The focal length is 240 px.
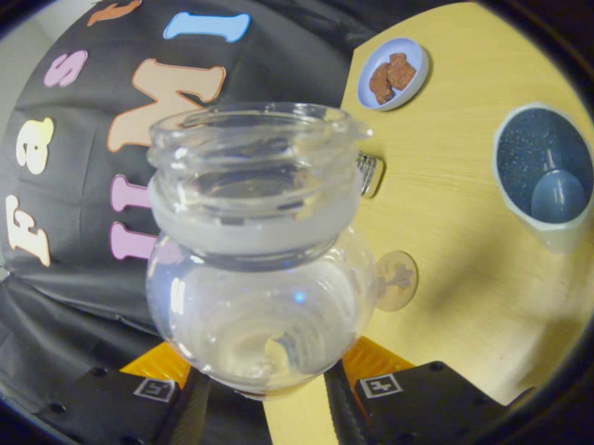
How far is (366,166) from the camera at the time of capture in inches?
13.74

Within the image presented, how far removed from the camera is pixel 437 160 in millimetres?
261

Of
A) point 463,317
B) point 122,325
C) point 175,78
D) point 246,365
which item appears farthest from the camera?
point 122,325

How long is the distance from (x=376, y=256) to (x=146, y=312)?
2.647ft

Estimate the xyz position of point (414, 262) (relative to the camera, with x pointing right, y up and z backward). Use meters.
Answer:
(0.142, -0.053, -0.261)

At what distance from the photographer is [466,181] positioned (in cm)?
21.4

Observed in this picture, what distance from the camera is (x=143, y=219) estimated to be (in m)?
0.63

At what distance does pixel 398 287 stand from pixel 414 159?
0.20 meters

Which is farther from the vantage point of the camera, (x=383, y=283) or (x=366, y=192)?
(x=366, y=192)

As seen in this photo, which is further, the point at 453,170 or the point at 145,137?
the point at 145,137

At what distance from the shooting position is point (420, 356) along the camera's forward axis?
190 millimetres

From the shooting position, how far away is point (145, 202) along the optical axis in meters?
0.62

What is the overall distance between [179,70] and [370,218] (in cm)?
71.8

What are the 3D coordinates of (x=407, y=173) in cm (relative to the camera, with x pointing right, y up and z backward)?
(16.0, 8.1, -31.4)

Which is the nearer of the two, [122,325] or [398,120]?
[398,120]

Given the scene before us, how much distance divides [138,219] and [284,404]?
0.72m

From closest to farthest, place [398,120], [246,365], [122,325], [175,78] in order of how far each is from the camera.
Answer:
[246,365]
[398,120]
[175,78]
[122,325]

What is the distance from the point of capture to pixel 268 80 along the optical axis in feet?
1.96

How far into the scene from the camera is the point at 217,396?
57.0 centimetres

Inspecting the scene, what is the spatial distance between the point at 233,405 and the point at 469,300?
0.82m

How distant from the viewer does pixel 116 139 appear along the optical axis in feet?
1.75

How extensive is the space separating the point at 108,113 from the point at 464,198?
2.916ft

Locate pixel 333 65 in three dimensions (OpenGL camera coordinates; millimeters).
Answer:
(135, 574, -603)
